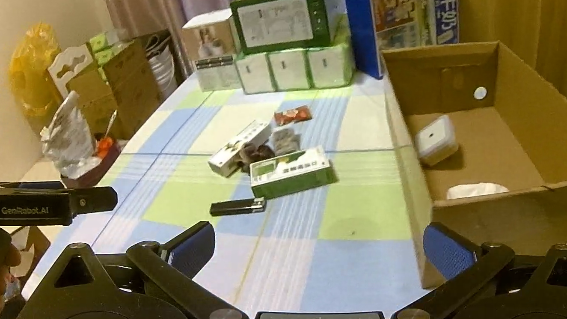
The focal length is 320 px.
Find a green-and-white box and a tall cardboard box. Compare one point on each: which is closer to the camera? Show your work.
Green-and-white box: pixel (307, 169), depth ≈ 44.9 cm
Tall cardboard box: pixel (131, 91), depth ≈ 130.2 cm
Comparison: 44.9 < 130.2
Closer to the camera: green-and-white box
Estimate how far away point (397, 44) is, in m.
0.66
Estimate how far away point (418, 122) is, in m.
0.53
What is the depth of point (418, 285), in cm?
30.5
